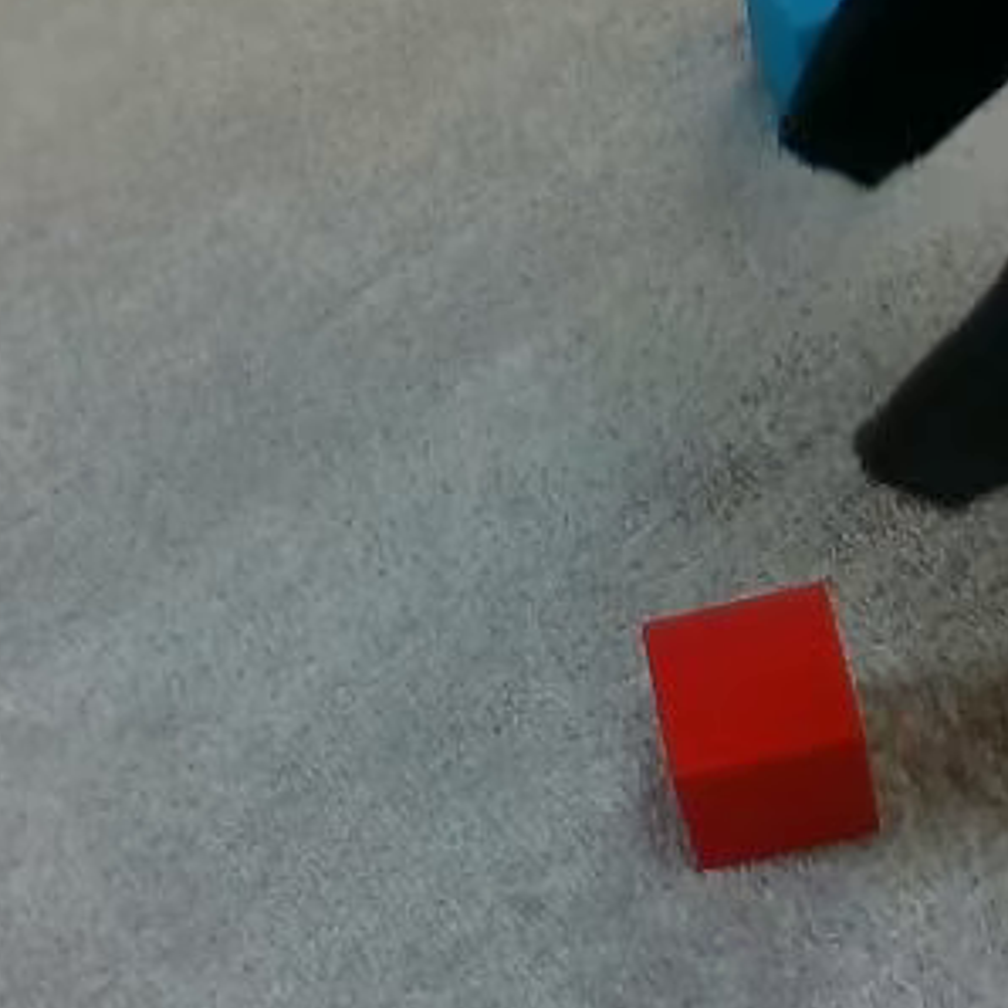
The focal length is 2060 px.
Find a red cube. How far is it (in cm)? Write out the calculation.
Pixel: (752, 691)
Edges: (733, 602), (788, 850)
Apparent span = sqrt((788 - 733)**2 + (850 - 602)**2) = 254 px
True span ~ 5.1 cm
Distance from the camera = focal length * true span / apparent span = 2060 * 5.1 / 254 = 41.4 cm
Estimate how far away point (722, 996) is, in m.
0.407
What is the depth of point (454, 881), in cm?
42.7
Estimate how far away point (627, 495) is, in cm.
47.8
